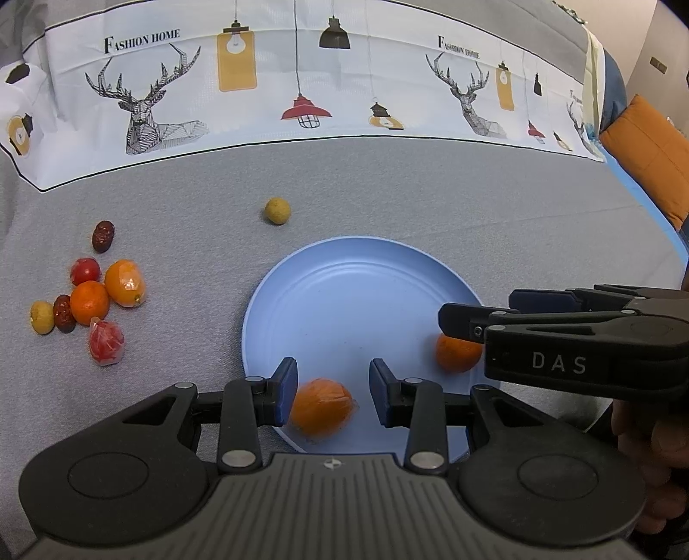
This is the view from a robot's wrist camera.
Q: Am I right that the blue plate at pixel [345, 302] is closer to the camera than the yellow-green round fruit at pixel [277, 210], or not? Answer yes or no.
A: Yes.
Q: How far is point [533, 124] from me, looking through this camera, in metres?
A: 0.667 m.
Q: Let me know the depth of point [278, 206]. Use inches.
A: 12.1 in.
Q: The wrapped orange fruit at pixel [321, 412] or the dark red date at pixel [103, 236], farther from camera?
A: The dark red date.
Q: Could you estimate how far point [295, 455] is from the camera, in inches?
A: 2.4 in.
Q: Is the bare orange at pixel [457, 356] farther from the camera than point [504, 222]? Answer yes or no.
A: No.
